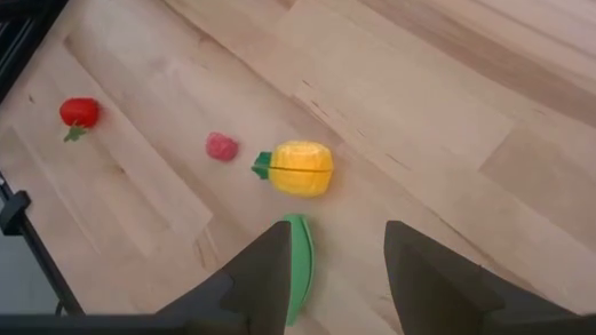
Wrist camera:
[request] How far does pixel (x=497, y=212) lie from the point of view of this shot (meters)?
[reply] 0.275 meters
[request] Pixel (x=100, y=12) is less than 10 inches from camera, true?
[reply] no
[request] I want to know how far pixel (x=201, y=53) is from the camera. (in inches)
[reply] 16.6 inches
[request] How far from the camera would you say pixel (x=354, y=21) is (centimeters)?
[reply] 35.0 centimeters
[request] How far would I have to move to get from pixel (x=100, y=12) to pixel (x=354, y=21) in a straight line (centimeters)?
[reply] 36.7 centimeters
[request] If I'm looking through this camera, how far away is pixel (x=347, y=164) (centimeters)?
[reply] 32.8 centimeters
